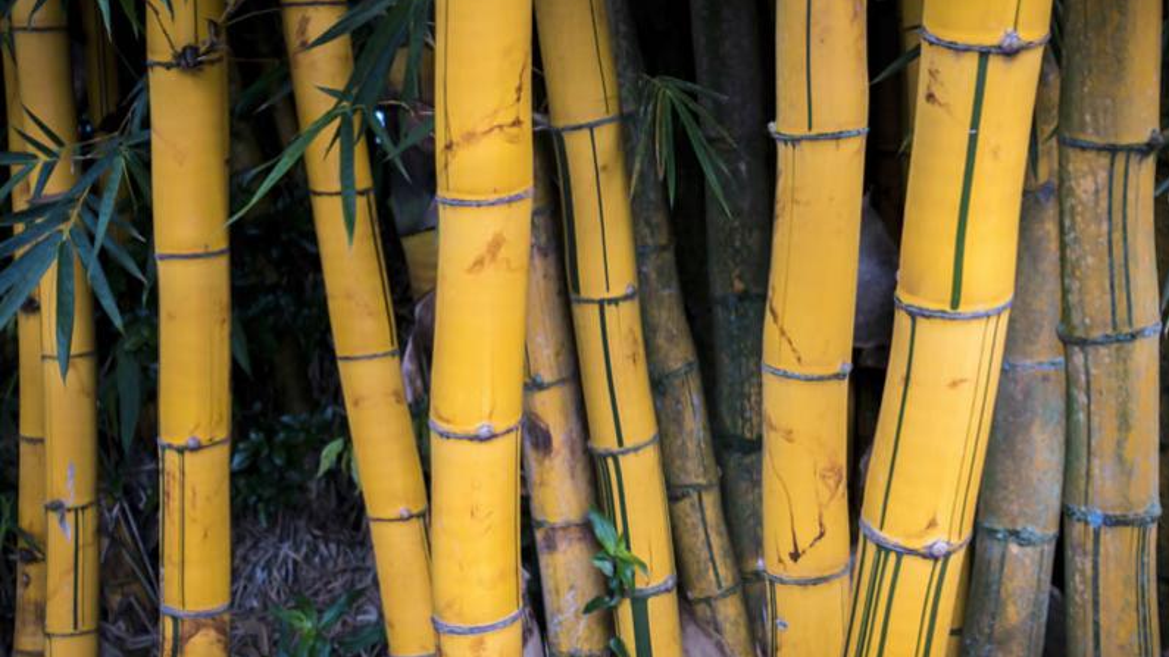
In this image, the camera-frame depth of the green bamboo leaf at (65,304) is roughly seven feet.
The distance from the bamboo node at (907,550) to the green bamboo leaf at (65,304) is three feet.
